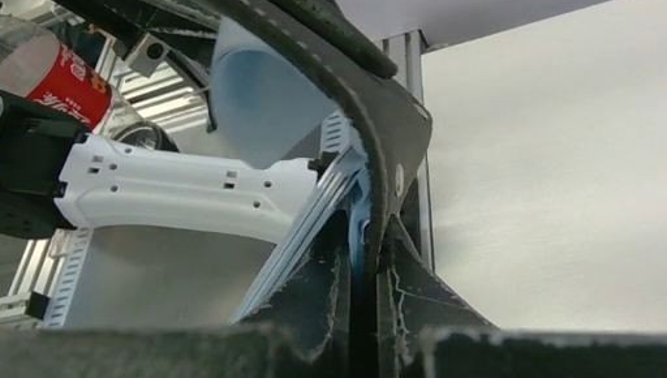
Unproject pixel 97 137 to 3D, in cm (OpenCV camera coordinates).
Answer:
(-18.3, -4.1, 44.8)

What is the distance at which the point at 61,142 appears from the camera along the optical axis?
0.44 metres

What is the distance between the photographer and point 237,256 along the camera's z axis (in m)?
0.64

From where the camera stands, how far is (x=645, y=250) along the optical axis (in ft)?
1.47

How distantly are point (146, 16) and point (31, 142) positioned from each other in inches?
12.42

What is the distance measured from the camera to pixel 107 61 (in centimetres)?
94.1

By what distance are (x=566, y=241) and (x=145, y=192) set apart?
0.35 m

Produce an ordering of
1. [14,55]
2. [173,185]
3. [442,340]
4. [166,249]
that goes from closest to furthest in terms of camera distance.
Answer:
[442,340] < [173,185] < [14,55] < [166,249]

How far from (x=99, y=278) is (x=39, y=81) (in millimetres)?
267

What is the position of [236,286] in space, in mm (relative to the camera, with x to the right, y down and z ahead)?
(-103, 104, 622)

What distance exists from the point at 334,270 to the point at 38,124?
1.357 ft

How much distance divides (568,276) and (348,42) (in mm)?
399

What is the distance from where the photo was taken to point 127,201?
0.43 metres

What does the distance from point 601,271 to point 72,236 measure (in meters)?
0.66

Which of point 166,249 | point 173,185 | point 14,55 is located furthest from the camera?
point 166,249

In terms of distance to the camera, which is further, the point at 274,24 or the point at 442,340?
the point at 274,24

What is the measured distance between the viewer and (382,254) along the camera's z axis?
11.1 centimetres

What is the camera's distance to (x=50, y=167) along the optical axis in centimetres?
43.0

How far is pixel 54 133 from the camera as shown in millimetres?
443

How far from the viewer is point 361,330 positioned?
0.309 ft

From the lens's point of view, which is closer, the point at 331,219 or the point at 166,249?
the point at 331,219

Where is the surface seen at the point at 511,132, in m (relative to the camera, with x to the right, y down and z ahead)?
(0.183, -0.058, 0.563)

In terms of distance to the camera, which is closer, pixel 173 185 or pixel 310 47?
pixel 310 47
